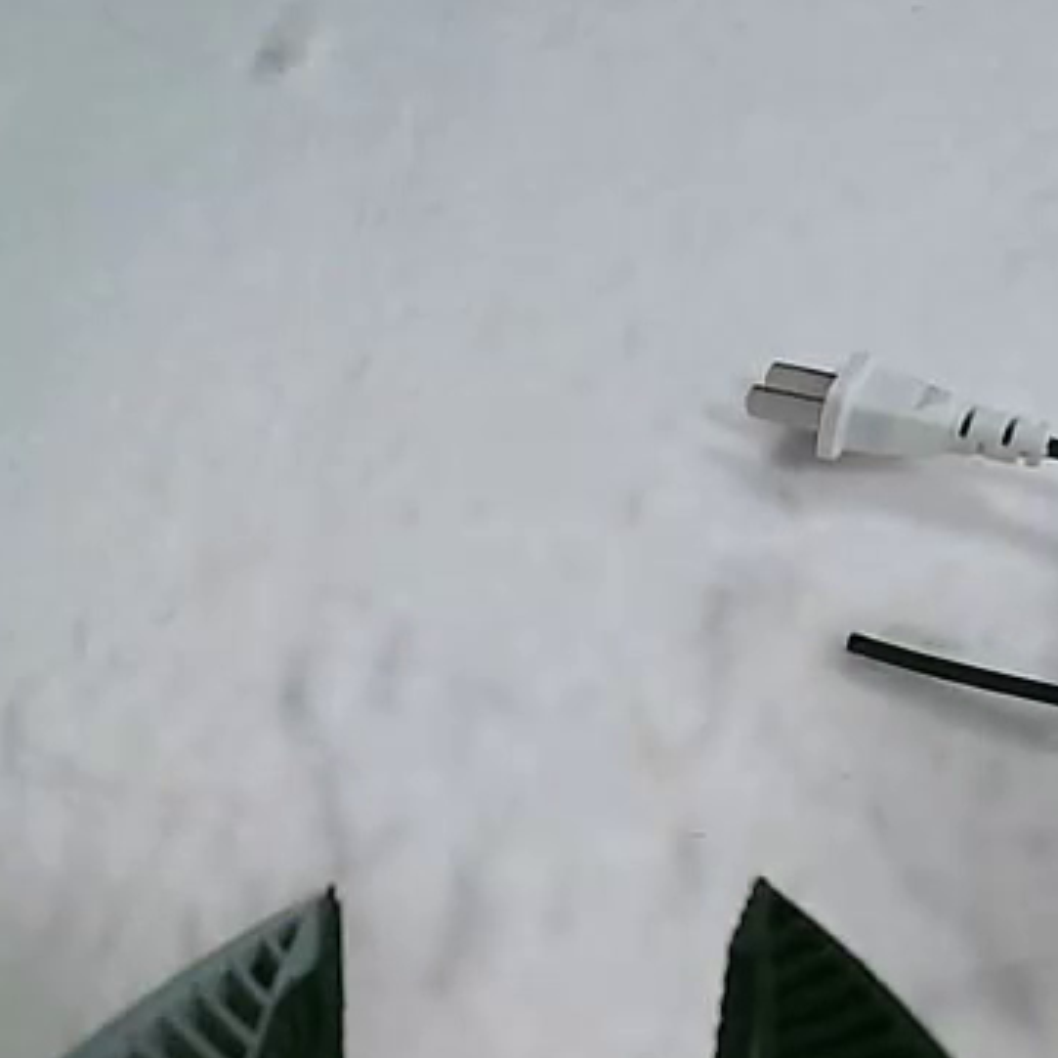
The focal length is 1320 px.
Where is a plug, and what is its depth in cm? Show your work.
Pixel: (877, 411)
Edge pixels: (748, 404), (1006, 411)
Apparent size = √((1006 − 748)² + (411 − 404)²) = 258 px
True size ≈ 4.5 cm
Distance = focal length × true size ÷ apparent size = 1320 × 4.5 ÷ 258 = 23.0 cm
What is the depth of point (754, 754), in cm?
22.1
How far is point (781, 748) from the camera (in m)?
0.221
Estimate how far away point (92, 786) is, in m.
0.229
